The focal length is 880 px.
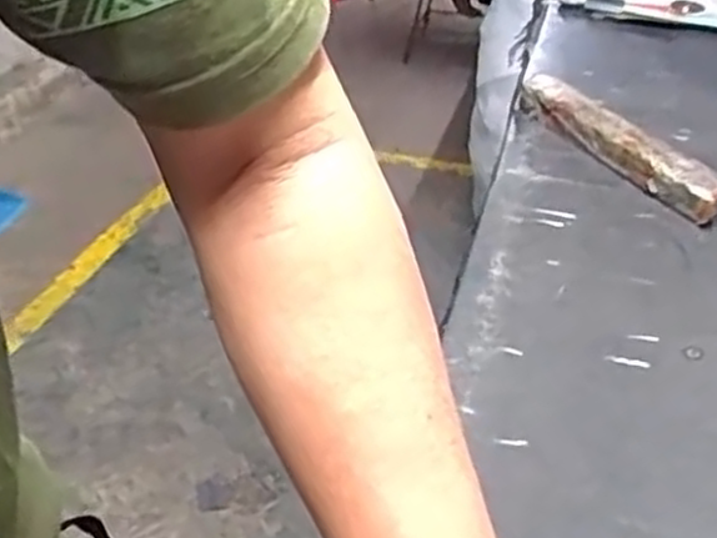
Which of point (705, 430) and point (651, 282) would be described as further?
point (651, 282)

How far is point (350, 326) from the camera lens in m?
0.316

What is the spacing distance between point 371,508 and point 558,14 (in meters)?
1.038

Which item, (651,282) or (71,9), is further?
(651,282)

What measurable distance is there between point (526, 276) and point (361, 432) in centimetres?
34.9

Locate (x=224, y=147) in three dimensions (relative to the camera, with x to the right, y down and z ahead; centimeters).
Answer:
(-4.8, -4.3, 32.3)

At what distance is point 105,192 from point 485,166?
2.385 ft

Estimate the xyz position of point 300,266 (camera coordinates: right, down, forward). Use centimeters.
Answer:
(-2.1, -0.1, 31.6)

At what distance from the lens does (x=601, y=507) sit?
1.481 feet

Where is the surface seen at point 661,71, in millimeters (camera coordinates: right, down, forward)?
(358, -233, 1029)

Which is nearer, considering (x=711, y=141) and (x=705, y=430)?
(x=705, y=430)

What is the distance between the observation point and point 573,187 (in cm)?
76.8

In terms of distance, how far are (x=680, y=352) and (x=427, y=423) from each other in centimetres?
30.9

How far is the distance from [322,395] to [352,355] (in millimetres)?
18

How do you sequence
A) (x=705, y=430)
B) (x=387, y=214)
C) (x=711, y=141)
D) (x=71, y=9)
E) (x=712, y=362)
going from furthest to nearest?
1. (x=711, y=141)
2. (x=712, y=362)
3. (x=705, y=430)
4. (x=387, y=214)
5. (x=71, y=9)

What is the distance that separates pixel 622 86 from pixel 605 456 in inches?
26.19

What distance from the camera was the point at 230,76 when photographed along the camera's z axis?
11.58 inches

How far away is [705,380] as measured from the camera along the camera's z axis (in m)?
0.545

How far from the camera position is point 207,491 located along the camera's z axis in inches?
64.87

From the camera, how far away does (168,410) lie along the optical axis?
1831 mm

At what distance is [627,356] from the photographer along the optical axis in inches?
22.13

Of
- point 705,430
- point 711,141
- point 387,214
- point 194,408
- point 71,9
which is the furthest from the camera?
point 194,408

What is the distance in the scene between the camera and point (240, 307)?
330 mm
